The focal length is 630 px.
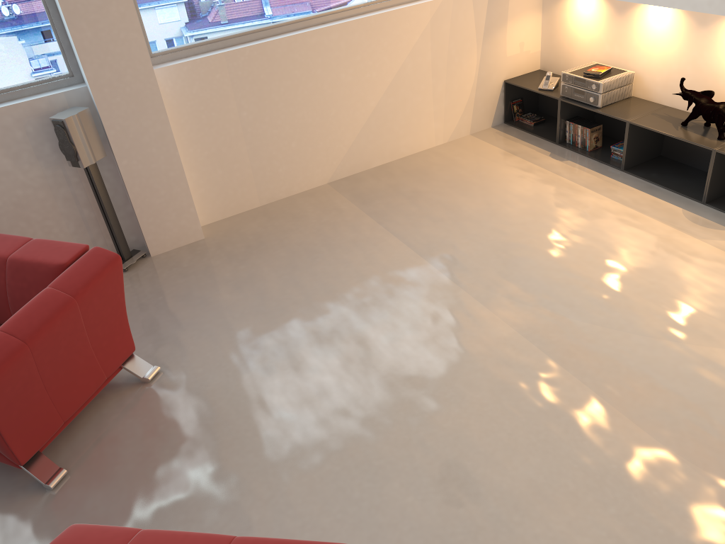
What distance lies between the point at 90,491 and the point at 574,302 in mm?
2637

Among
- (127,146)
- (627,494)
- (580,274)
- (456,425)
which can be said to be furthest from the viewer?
(127,146)

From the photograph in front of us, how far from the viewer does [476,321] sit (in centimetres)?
348

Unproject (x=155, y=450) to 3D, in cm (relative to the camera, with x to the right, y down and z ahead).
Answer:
(-98, 84, 298)

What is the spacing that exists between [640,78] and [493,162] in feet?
4.09

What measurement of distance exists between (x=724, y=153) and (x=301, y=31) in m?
2.95

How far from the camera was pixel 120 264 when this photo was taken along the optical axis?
3.17m

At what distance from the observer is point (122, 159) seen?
4113mm

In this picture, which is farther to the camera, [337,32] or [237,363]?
[337,32]

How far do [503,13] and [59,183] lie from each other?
3730mm

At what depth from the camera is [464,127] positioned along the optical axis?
5597 mm

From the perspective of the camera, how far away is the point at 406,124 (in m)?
5.28

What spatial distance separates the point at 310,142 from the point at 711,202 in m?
2.89

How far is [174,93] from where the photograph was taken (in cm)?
428

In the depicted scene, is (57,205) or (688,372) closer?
(688,372)

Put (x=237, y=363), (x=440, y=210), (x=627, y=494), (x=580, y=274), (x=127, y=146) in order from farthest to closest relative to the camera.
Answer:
(x=440, y=210) > (x=127, y=146) > (x=580, y=274) > (x=237, y=363) > (x=627, y=494)

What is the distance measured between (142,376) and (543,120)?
13.4 feet

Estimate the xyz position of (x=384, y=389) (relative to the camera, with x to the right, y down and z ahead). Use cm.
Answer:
(11, 58, 313)

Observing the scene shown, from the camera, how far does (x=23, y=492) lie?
2.86m

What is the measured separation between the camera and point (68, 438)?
3111mm

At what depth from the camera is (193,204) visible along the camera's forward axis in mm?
4487

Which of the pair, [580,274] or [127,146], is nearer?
[580,274]

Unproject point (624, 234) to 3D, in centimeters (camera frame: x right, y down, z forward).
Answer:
(168, -24, 402)
